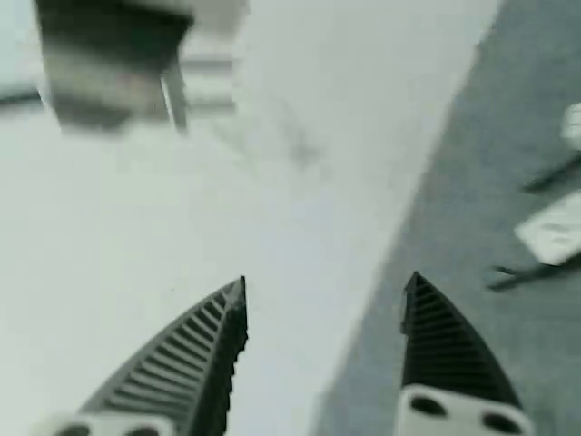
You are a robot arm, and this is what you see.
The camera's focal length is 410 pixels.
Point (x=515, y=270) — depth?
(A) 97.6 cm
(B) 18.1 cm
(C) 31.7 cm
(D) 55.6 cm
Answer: C
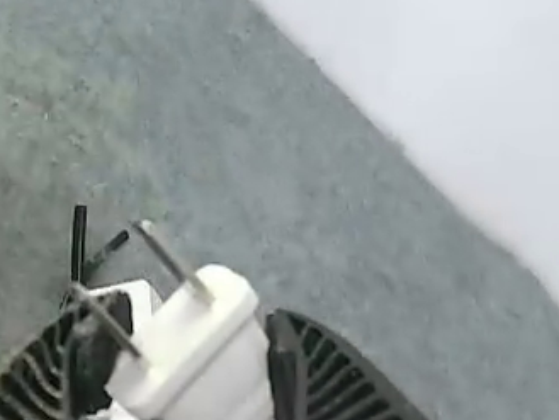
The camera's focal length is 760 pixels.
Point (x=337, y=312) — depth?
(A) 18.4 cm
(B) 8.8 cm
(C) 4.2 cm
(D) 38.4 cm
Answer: D
